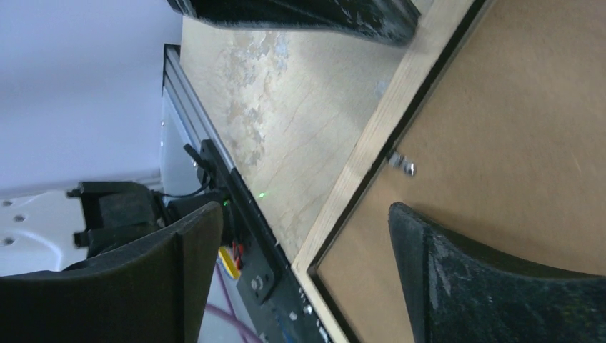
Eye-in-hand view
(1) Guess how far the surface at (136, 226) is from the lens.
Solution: about 259 millimeters
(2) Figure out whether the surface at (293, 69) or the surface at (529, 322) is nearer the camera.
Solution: the surface at (529, 322)
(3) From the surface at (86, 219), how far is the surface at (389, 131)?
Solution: about 242 millimeters
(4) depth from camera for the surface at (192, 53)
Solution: about 398 millimeters
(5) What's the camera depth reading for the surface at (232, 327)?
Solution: about 421 millimeters
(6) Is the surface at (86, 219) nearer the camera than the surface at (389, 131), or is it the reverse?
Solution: the surface at (389, 131)
